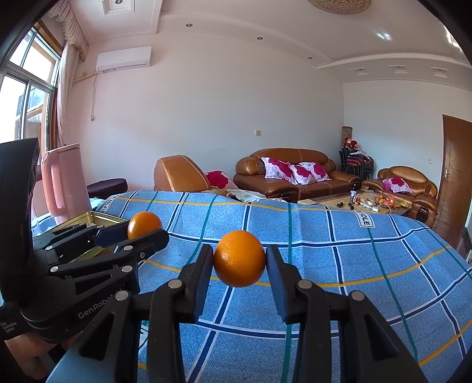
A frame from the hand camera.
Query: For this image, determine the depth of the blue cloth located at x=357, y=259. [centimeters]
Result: From where the picture was taken, the blue cloth located at x=357, y=259 is about 23.2 centimeters away.
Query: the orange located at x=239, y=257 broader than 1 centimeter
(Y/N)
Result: Y.
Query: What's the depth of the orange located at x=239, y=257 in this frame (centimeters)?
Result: The camera depth at the orange located at x=239, y=257 is 10.9 centimeters.
